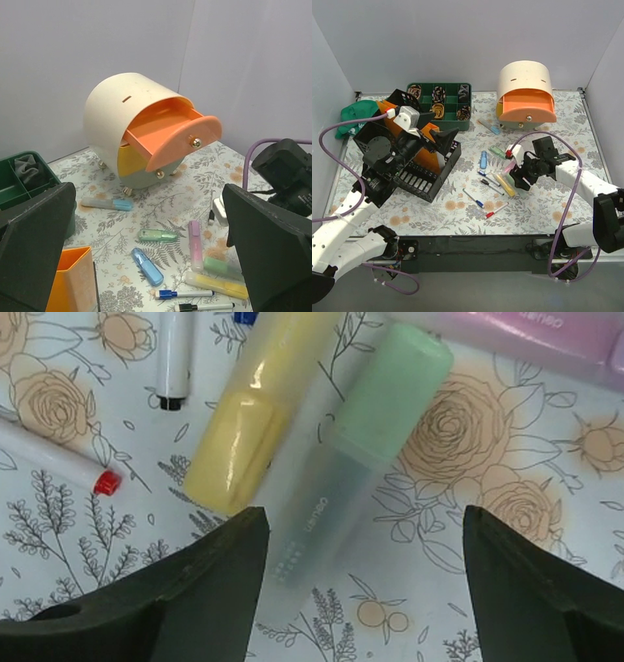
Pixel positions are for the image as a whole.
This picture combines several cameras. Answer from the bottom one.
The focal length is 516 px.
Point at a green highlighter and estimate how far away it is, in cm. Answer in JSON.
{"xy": [368, 434], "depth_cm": 16.6}
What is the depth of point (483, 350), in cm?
17.5
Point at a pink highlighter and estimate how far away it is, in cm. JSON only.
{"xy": [551, 329], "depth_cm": 16.2}
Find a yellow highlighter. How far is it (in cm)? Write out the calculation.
Location: (283, 355)
Opposite edges: (253, 328), (319, 359)
Apparent size = √((319 - 253)² + (359 - 328)²) = 73 px
Real size ≈ 2.4 cm
Depth = focal length · real size / apparent size = 516 · 2.4 / 73 = 17.0 cm
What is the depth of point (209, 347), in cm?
17.6
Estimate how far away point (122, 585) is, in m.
0.09
